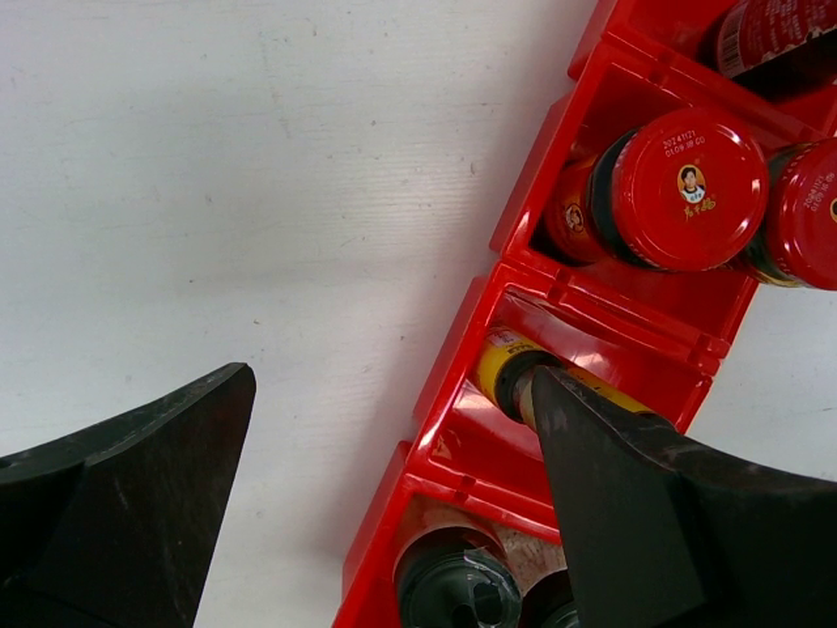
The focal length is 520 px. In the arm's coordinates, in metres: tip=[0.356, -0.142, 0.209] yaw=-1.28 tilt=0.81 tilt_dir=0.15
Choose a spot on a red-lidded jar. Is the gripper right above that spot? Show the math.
Red-lidded jar: at (672, 199)
Spot straight below the gripper: (362, 321)
Error right in the picture ≈ 0.120 m
Error up in the picture ≈ 0.060 m
Picture right, in the arm's axes = (cos(yaw), sin(yaw)) = (cos(-1.28), sin(-1.28)) = (0.287, -0.958)
Picture up, in the arm's axes = (-sin(yaw), cos(yaw)) = (0.958, 0.287)
Move = error right × picture right + error up × picture up = 0.120 × (0.287, -0.958) + 0.060 × (0.958, 0.287) = (0.092, -0.098) m
Target = tip + move = (0.356, -0.142) + (0.092, -0.098) = (0.448, -0.240) m
Length of the move = √(0.092² + (-0.098)²) = 0.134 m
Lined up (within 0.02 m)? 0.134 ≥ 0.02, so no
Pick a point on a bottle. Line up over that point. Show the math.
Bottle: at (774, 46)
Spot straight below the gripper: (362, 321)
Error right in the picture ≈ 0.198 m
Error up in the picture ≈ 0.140 m
Picture right, in the arm's axes = (cos(yaw), sin(yaw)) = (cos(-1.28), sin(-1.28)) = (0.287, -0.958)
Picture up, in the arm's axes = (-sin(yaw), cos(yaw)) = (0.958, 0.287)
Move = error right × picture right + error up × picture up = 0.198 × (0.287, -0.958) + 0.140 × (0.958, 0.287) = (0.191, -0.150) m
Target = tip + move = (0.356, -0.142) + (0.191, -0.150) = (0.547, -0.292) m
Length of the move = √(0.191² + (-0.150)²) = 0.243 m
Lined up to begin with (within 0.02 m)? 0.243 ≥ 0.02, so no
